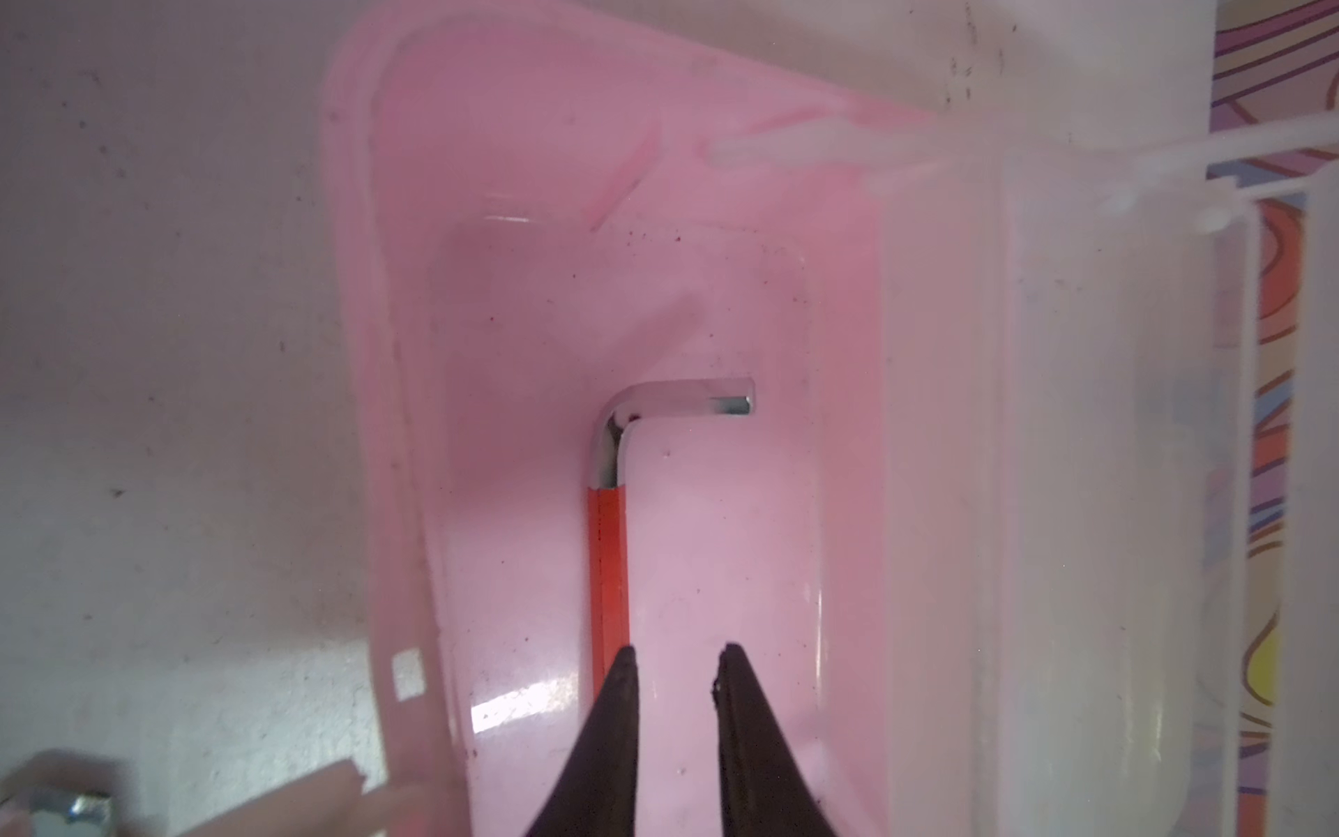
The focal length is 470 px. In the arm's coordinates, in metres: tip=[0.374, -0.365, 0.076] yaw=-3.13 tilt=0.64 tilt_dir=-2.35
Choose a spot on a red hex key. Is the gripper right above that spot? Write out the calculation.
Red hex key: at (607, 566)
Going straight down, the gripper lands at: (577, 576)
Gap right in the picture ≈ 0.009 m
Gap up in the picture ≈ 0.003 m
Picture right, in the arm's axes = (cos(yaw), sin(yaw)) = (cos(-3.13), sin(-3.13)) = (-1.000, -0.012)
Picture up, in the arm's axes = (-sin(yaw), cos(yaw)) = (0.012, -1.000)
Move = gap right × picture right + gap up × picture up = 0.009 × (-1.000, -0.012) + 0.003 × (0.012, -1.000) = (-0.009, -0.003) m
Goal = tip + move = (0.374, -0.365) + (-0.009, -0.003) = (0.365, -0.368) m
Length of the move = √((-0.009)² + (-0.003)²) = 0.009 m
Lined up (within 0.02 m)? 0.009 < 0.02, so yes
